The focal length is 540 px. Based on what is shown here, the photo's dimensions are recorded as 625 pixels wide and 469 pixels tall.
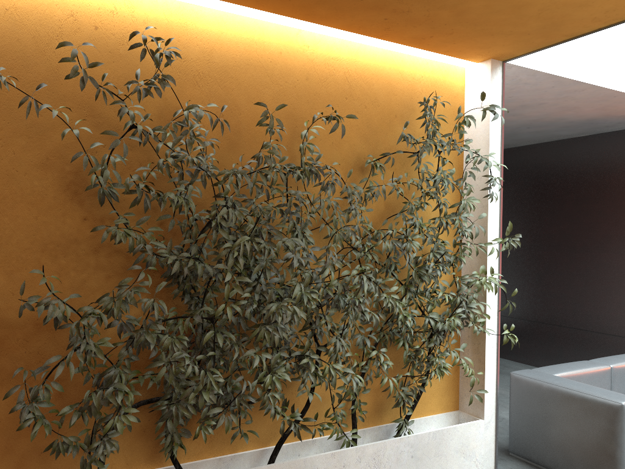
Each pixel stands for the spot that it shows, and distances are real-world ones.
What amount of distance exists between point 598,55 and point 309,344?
353 centimetres

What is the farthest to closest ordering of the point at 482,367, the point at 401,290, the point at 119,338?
the point at 482,367 > the point at 401,290 > the point at 119,338

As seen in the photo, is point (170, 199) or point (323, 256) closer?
point (170, 199)

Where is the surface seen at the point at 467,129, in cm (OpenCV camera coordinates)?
(117, -79, 408)

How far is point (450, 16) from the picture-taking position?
125 inches

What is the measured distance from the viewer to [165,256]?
2.85 m

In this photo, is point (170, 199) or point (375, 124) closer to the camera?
point (170, 199)

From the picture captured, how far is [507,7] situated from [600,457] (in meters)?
2.92

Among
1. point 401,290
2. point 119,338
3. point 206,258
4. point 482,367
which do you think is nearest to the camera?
point 119,338

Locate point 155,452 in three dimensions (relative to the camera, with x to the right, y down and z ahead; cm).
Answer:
(-86, 120, 298)

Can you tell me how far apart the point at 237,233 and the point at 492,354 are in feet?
7.10

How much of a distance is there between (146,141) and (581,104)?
4.24 m

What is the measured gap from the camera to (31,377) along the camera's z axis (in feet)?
8.79

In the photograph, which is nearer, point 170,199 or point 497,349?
point 170,199

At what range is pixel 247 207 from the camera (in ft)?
9.83

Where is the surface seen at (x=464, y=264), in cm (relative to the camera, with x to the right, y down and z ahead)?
(115, 23, 408)

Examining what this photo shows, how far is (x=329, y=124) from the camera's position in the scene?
352cm

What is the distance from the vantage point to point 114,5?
286 centimetres

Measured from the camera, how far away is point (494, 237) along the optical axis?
3.93 meters

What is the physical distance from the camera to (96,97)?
8.40 ft

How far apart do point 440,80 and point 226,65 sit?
167 centimetres

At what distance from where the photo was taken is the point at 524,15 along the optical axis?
10.3 feet

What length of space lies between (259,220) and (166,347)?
823mm
